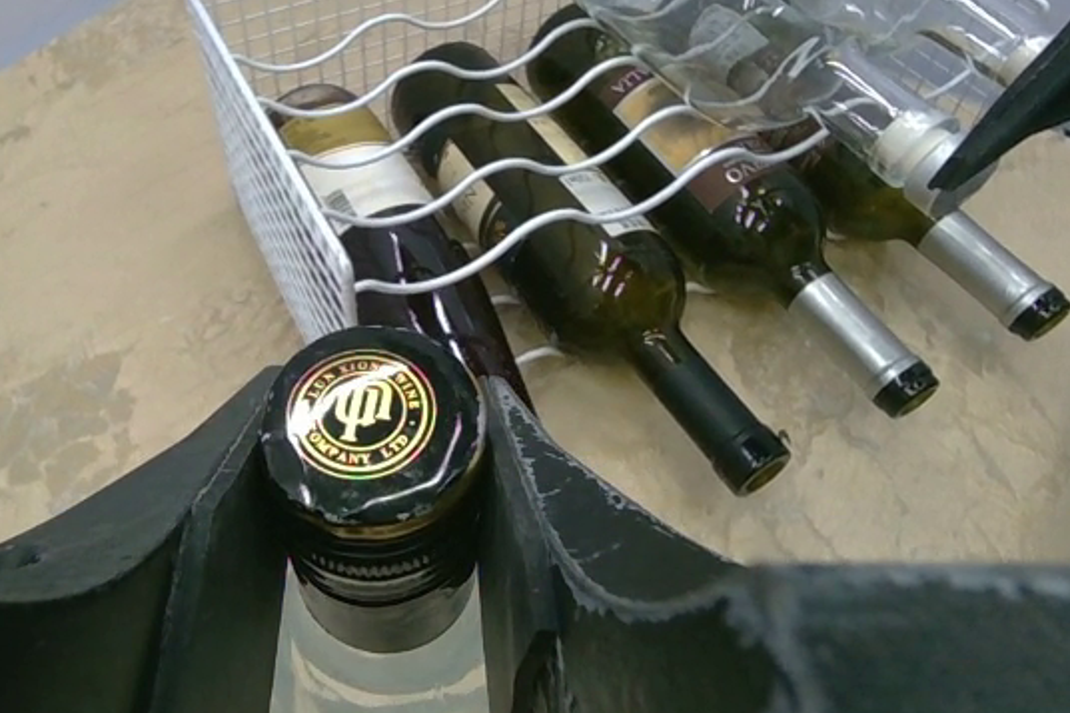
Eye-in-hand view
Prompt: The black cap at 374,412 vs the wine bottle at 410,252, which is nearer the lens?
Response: The black cap

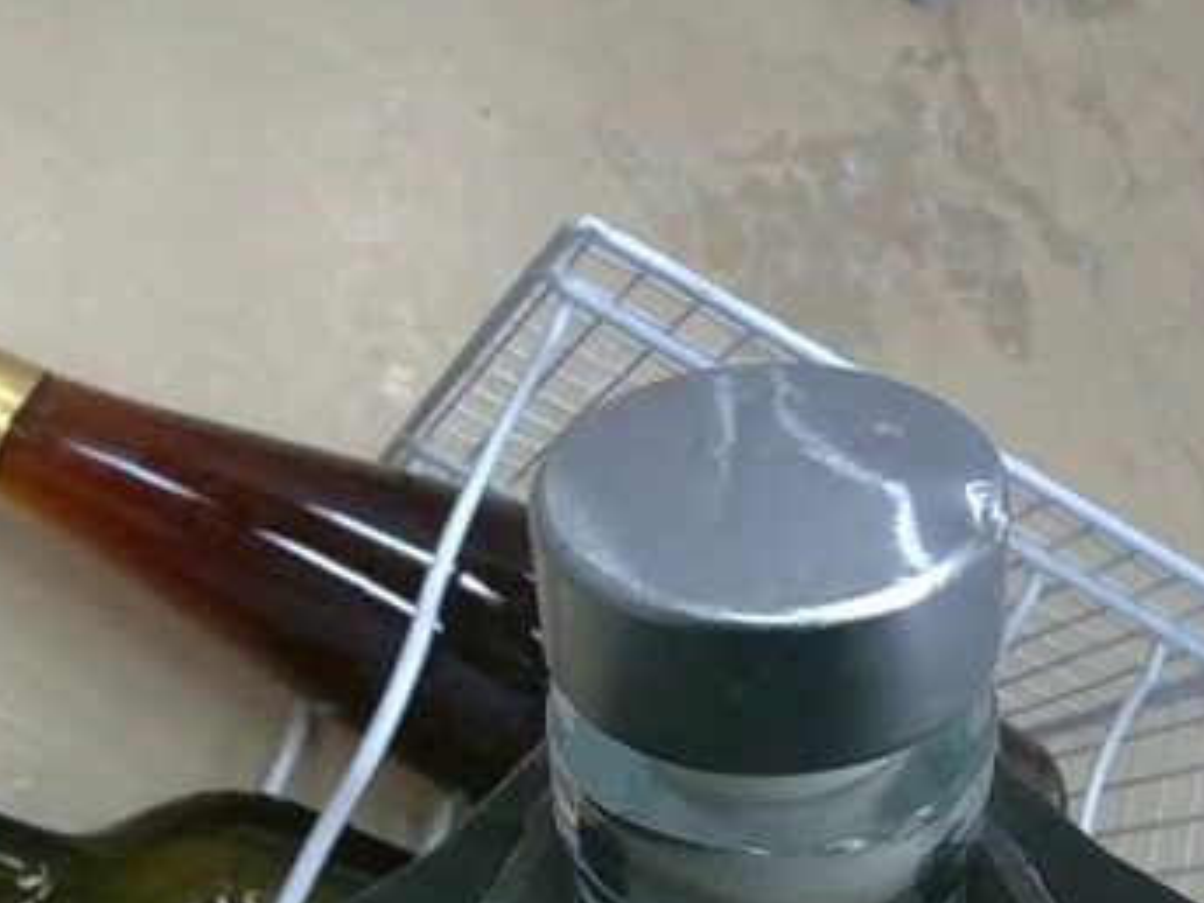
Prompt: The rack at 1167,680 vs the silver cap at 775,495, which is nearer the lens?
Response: The silver cap

